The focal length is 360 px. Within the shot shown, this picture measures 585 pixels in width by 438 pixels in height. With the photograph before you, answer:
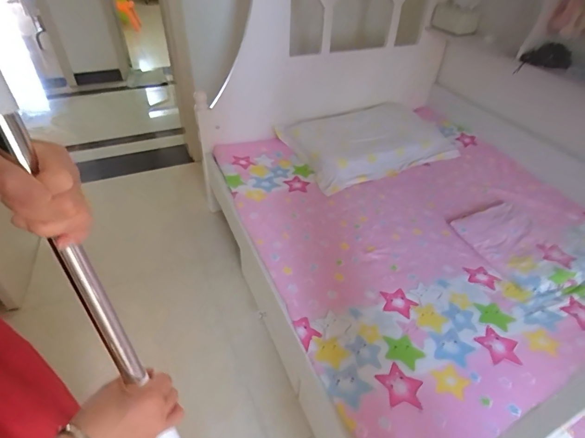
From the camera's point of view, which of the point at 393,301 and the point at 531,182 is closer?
the point at 393,301

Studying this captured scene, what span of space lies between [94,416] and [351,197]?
3.700 feet

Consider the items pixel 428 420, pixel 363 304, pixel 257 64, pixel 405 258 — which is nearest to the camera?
pixel 428 420

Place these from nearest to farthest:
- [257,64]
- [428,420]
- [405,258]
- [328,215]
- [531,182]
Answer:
[428,420], [405,258], [328,215], [531,182], [257,64]

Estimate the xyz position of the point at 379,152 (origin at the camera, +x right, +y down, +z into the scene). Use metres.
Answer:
(0.366, -0.282, 1.532)

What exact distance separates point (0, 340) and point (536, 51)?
1.642 metres

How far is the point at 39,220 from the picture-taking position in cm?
28.6

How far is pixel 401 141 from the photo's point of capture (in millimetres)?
1545

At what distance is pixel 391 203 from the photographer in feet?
4.407

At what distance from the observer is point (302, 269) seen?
1076 millimetres

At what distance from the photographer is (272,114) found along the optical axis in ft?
5.420

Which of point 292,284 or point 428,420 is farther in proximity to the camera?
point 292,284

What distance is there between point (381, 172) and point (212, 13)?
3.206 feet

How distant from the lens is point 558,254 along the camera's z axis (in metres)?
1.079

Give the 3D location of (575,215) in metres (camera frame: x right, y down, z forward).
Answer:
(0.993, -0.011, 1.275)

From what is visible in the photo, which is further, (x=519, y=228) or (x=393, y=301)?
(x=519, y=228)

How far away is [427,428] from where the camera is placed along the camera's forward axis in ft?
2.440

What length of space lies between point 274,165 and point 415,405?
3.334 feet

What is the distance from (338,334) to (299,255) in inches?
10.96

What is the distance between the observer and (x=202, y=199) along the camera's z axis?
1.859 metres

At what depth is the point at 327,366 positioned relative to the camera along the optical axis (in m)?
0.855

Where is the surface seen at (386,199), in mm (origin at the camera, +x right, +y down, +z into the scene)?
(353, -72, 1359)

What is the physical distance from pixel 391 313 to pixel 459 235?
0.413 metres
